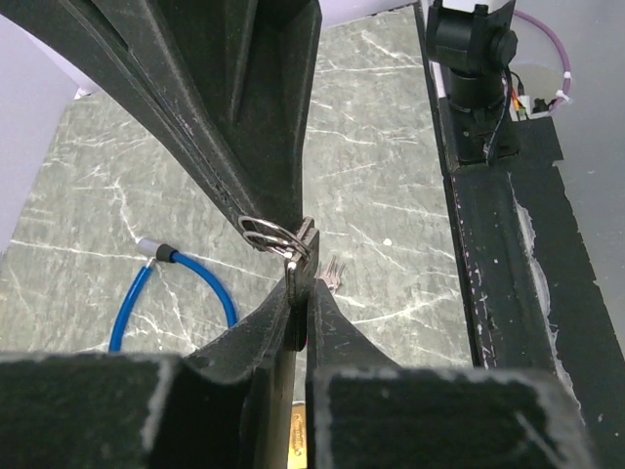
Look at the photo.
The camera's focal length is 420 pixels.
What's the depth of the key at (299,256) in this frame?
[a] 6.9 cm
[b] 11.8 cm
b
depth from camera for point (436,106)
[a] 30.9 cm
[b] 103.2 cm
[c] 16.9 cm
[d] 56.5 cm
d
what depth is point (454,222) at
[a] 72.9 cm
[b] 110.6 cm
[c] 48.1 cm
c
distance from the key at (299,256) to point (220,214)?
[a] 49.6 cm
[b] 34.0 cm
a
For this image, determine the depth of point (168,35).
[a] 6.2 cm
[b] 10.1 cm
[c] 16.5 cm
b
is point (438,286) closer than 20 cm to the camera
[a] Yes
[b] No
b
